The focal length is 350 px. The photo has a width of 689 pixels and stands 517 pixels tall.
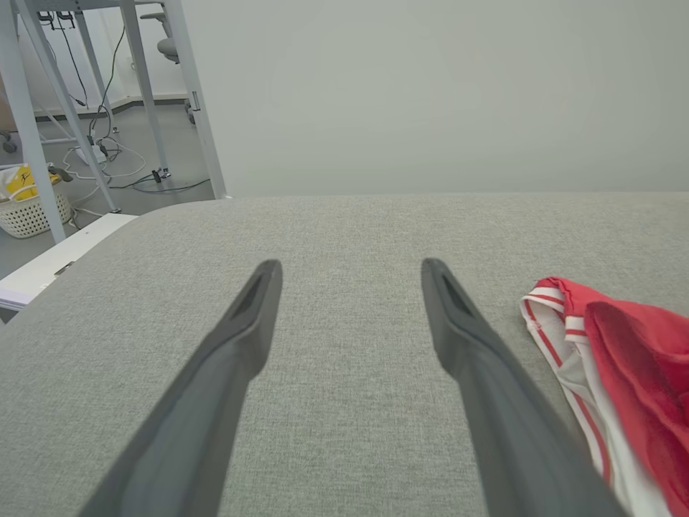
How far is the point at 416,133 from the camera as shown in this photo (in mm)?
643

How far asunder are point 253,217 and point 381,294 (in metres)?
0.211

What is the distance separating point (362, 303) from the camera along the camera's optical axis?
0.933ft

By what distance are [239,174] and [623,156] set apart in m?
0.740

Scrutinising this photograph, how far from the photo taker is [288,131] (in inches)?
26.33

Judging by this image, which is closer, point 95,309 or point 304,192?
point 95,309

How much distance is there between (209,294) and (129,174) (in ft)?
5.658

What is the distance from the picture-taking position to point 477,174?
2.213ft

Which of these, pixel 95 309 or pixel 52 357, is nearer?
pixel 52 357

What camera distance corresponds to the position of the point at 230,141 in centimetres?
69.7

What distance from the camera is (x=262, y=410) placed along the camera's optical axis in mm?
220

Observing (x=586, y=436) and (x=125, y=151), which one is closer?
(x=586, y=436)

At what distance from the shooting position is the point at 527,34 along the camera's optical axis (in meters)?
0.532

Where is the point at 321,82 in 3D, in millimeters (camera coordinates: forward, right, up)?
(610, -39, 313)

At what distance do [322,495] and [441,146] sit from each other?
605mm

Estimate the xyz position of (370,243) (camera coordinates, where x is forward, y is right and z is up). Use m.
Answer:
(0.356, 0.027, 0.016)

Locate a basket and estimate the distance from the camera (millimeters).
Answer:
[26,207], 1183 millimeters

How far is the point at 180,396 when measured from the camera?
0.063 m
